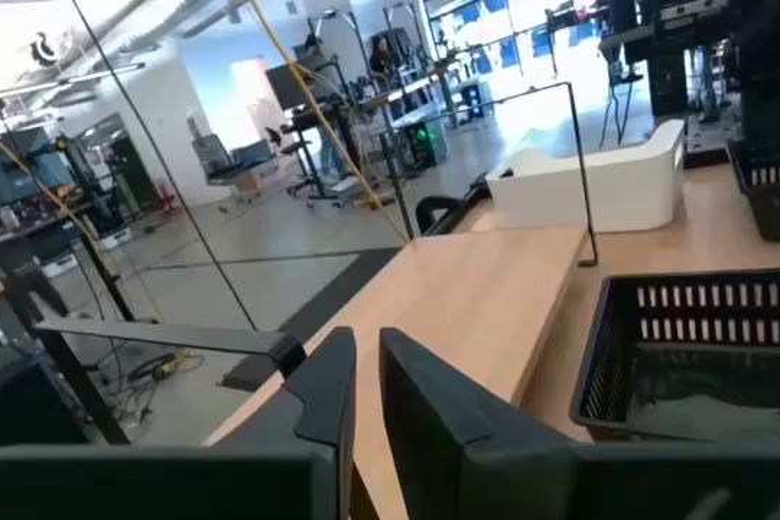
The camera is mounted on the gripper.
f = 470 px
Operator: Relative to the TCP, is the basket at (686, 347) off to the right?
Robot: Yes.
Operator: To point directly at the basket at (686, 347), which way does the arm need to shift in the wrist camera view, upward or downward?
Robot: Down.
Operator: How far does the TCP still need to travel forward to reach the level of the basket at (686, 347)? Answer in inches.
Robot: Around 7.5 inches.
